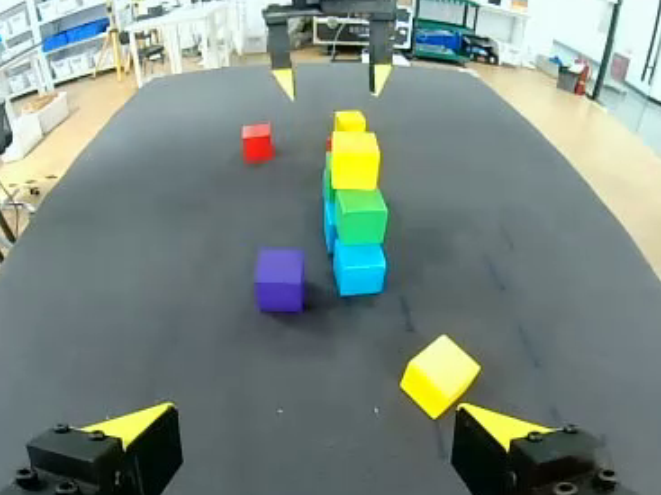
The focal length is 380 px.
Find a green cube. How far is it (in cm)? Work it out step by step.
Location: (361, 209)
Opposite edges: (362, 191), (362, 243)
Size in pixels = 243 - 191 = 52 px
Physical size ≈ 3.5 cm
Depth = focal length × physical size / size in pixels = 380 × 3.5 / 52 = 25.6 cm
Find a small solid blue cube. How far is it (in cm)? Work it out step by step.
Location: (361, 263)
Opposite edges: (334, 269), (386, 269)
Size in pixels = 386 - 334 = 52 px
Physical size ≈ 3.5 cm
Depth = focal length × physical size / size in pixels = 380 × 3.5 / 52 = 25.6 cm
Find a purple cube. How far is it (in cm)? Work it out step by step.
Location: (280, 270)
Opposite edges: (280, 249), (280, 312)
Size in pixels = 312 - 249 = 63 px
Physical size ≈ 4.2 cm
Depth = focal length × physical size / size in pixels = 380 × 4.2 / 63 = 25.3 cm
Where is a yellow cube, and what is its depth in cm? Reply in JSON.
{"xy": [436, 378], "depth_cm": 19.0}
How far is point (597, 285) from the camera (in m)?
0.281
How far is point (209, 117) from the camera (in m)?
0.483
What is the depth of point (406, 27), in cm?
323.0
